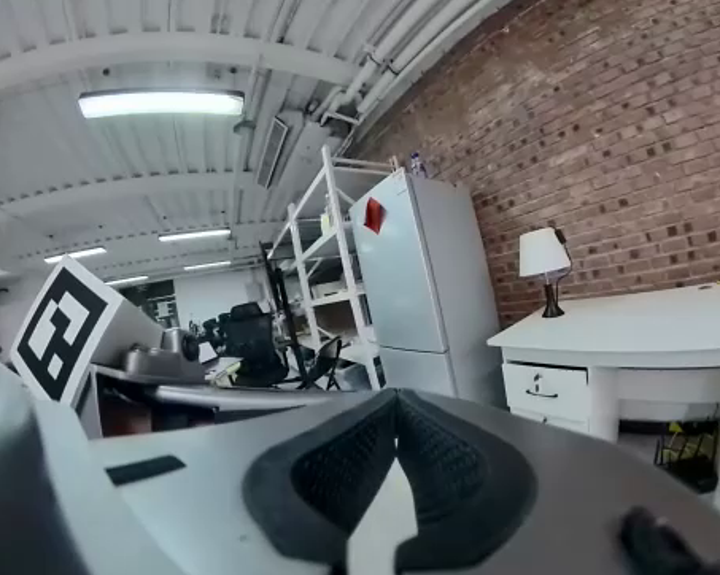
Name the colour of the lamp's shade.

White

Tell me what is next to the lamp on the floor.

The lamp is not on the floor; it stands on the white desk.

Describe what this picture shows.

A wide-angle view from a robot's gripper shows a workshop-like room with a fridge, metal shelving, a desk with a lamp, a brick wall and a white ceiling with strip lights.

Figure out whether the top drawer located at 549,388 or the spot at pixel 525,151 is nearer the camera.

The top drawer located at 549,388

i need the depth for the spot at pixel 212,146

About 2449 millimetres

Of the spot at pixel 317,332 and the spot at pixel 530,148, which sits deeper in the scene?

The spot at pixel 317,332

